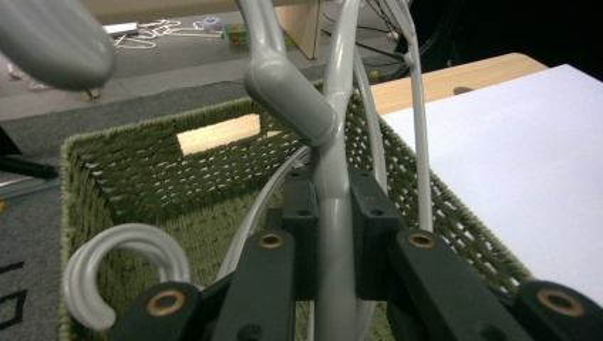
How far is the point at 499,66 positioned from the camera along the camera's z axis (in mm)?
637

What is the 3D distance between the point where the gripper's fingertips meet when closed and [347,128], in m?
0.231

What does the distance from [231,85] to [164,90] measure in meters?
0.353

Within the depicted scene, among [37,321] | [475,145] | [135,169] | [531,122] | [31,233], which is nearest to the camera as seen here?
[135,169]

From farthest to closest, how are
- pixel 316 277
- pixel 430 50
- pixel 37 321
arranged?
pixel 430 50 → pixel 37 321 → pixel 316 277

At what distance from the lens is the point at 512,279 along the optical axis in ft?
0.649

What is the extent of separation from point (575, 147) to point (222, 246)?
523 mm

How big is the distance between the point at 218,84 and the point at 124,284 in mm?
1574

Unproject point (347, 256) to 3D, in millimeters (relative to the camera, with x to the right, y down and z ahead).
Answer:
(12, 23, 83)

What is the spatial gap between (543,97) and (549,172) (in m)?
0.201

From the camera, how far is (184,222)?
331mm

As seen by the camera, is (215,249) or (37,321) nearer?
(215,249)

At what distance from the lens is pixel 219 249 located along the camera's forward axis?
0.312m

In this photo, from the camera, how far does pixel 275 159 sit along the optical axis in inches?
14.29

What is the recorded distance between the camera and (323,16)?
7.333ft

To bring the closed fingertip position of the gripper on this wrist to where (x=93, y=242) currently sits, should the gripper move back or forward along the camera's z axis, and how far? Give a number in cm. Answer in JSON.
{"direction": "forward", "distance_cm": 5.9}

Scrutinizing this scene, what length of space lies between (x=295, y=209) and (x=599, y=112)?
0.677 meters

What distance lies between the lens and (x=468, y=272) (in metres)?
0.061

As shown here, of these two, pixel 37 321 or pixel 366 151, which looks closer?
pixel 366 151

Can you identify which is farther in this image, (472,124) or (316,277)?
(472,124)

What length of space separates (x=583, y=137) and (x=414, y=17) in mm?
1240

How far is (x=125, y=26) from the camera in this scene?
1.991 meters

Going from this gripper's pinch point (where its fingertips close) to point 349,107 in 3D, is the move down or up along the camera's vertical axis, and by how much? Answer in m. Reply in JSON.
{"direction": "up", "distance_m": 0.073}

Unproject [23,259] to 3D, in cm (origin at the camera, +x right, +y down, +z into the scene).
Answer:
(-91.0, 29.1, 100.3)

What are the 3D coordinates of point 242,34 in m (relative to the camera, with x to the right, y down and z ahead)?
(-0.373, -0.859, 1.942)

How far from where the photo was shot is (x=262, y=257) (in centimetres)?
6.5

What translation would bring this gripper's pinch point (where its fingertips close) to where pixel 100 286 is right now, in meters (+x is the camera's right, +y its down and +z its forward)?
(-0.153, 0.075, 0.104)
